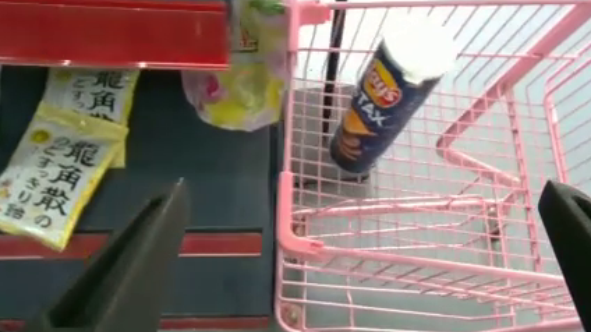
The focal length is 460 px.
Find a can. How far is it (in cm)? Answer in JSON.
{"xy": [414, 57], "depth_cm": 40.5}
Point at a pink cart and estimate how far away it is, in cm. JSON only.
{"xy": [581, 120], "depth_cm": 143.6}
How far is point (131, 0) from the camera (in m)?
0.246
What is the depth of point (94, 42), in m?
0.261
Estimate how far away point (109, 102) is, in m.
0.669
